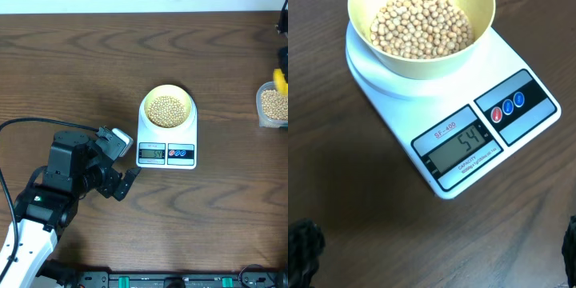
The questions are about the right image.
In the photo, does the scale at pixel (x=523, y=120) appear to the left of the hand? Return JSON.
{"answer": false}
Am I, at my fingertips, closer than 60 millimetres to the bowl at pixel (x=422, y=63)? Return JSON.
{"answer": false}
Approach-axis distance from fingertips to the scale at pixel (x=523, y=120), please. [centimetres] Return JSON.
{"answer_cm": 16.4}
